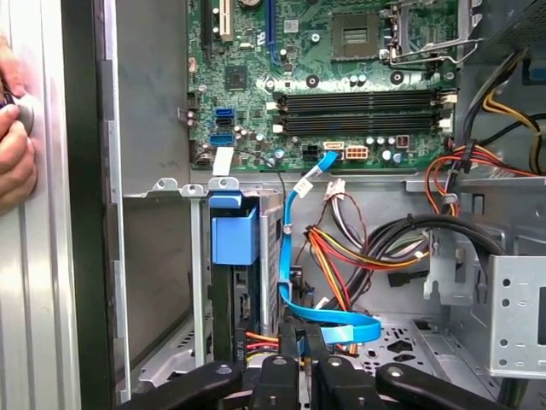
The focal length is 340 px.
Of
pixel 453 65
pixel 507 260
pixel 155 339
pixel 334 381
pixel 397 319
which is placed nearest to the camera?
pixel 334 381

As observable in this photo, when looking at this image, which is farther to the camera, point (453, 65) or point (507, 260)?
point (453, 65)

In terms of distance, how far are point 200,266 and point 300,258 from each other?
0.157m

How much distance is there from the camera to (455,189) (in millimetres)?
281

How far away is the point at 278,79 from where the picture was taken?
12.32 inches

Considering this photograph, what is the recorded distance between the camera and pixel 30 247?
1.266ft

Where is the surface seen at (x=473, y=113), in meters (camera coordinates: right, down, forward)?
(0.169, -0.081, 0.281)

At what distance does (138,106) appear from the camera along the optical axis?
247mm

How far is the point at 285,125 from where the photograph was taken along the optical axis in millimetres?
306

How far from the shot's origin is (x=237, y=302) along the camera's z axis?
192 millimetres

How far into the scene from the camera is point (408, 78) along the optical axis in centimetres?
29.6

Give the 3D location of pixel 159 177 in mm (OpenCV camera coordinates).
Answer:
(-94, -27, 278)

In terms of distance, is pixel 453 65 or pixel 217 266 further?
pixel 453 65

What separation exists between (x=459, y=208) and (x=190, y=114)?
9.87 inches

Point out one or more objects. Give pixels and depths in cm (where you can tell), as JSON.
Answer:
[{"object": "disk", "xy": [242, 282], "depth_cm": 19.5}, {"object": "flat blue cable", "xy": [365, 328]}]

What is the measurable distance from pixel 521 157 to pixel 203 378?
0.325 meters

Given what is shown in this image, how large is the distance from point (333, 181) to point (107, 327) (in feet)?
0.723

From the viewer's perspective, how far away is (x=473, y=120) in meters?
0.283
